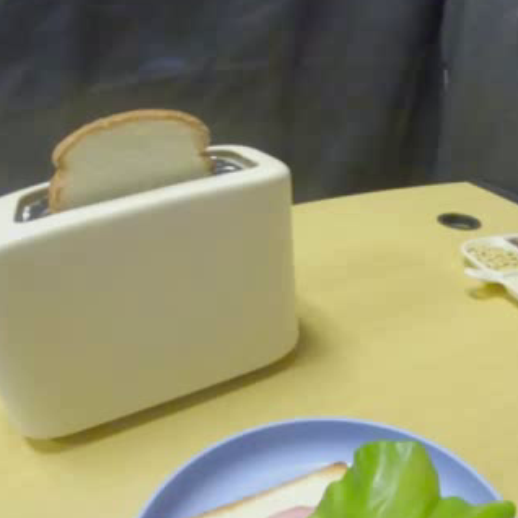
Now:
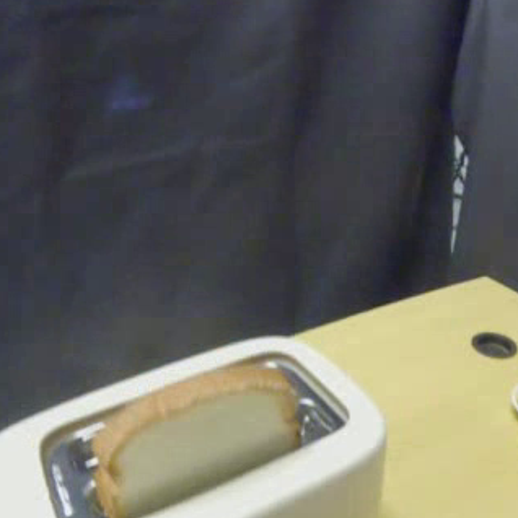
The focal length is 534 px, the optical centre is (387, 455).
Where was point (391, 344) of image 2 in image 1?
[357, 216]
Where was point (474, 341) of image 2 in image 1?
[440, 218]
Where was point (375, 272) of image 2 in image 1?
[365, 182]
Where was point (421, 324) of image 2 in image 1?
[390, 206]
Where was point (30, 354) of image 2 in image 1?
hidden
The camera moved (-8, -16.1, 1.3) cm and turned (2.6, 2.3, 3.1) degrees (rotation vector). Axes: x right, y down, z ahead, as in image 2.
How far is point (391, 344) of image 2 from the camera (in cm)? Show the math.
Same point in image 1: (357, 216)
Lens distortion: too large to triangulate
Estimated depth ≈ 61.2 cm
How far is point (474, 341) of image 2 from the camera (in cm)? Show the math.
Same point in image 1: (440, 218)
Lens distortion: too large to triangulate
Estimated depth ≈ 62.7 cm
